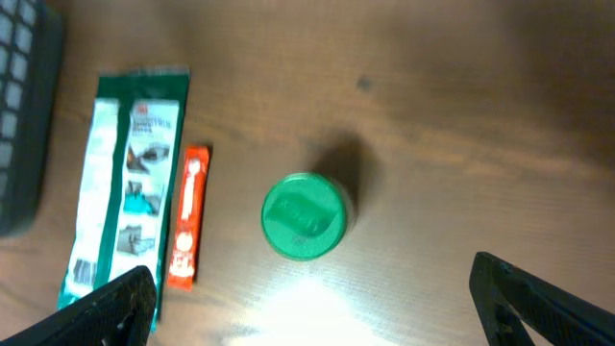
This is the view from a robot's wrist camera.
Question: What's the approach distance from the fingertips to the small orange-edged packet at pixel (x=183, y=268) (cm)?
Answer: approx. 19.3 cm

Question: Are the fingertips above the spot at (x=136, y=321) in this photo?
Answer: yes

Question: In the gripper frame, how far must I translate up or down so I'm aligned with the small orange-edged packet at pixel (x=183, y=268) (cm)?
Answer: 16.7 cm down

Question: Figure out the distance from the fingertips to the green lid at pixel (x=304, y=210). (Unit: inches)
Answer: approx. 5.6 in

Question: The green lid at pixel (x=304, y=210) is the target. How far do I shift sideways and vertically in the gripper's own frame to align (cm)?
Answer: 0.1 cm left, 5.3 cm down

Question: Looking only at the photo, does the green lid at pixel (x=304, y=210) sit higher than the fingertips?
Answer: yes

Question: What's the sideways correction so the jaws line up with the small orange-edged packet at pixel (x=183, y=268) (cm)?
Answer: 13.5 cm left

